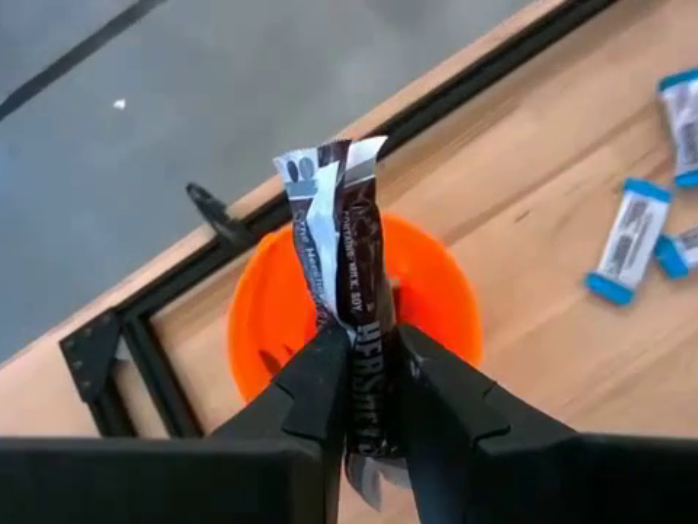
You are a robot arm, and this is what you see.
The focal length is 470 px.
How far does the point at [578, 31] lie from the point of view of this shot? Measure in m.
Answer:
About 0.401 m.
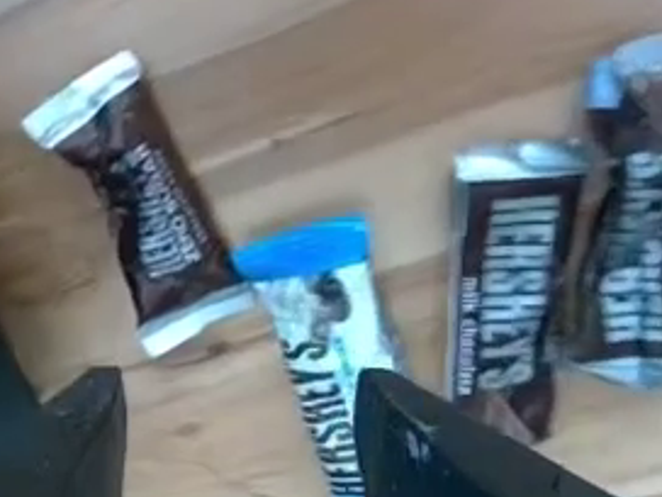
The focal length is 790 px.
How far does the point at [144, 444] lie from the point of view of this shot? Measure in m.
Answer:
About 0.234 m.
